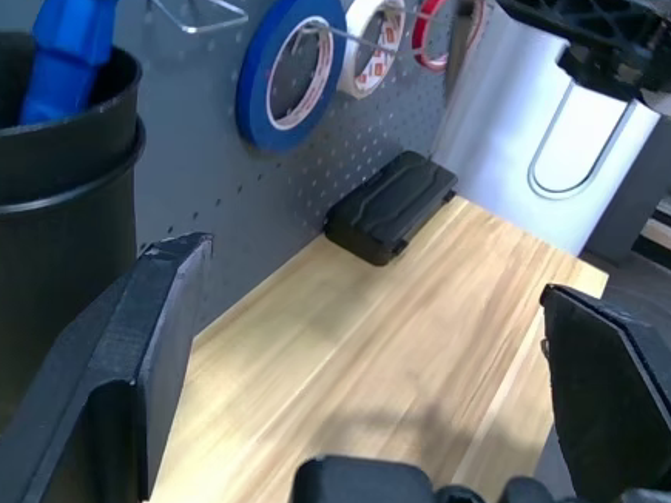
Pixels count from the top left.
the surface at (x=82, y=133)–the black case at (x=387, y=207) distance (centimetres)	51.8
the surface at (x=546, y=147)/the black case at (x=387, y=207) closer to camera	black case at (x=387, y=207)
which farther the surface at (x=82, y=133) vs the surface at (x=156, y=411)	surface at (x=82, y=133)
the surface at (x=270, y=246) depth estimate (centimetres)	52.1
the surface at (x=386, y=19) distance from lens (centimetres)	50.2
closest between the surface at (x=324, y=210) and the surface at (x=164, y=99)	surface at (x=164, y=99)
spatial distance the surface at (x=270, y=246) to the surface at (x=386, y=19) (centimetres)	21.1
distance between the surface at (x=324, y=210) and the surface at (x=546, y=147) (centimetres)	57.6
